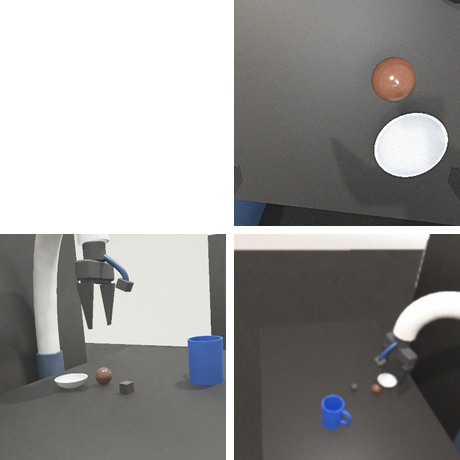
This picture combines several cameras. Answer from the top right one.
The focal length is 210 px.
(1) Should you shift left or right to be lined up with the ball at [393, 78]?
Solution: Right.
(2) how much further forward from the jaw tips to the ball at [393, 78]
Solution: Roughly 9.3 cm.
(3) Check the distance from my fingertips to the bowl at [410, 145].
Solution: Roughly 16.1 cm.
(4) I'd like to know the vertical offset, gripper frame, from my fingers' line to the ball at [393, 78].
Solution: Up 2.4 cm.
